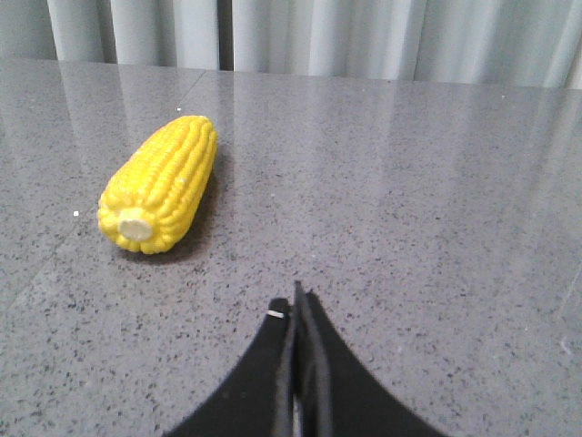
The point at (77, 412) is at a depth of 169 mm.
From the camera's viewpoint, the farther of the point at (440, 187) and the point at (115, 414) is the point at (440, 187).
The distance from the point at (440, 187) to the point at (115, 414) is 280 mm.
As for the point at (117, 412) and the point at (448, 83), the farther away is the point at (448, 83).
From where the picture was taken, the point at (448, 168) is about 391 mm away.
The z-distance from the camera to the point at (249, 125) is 469 mm.
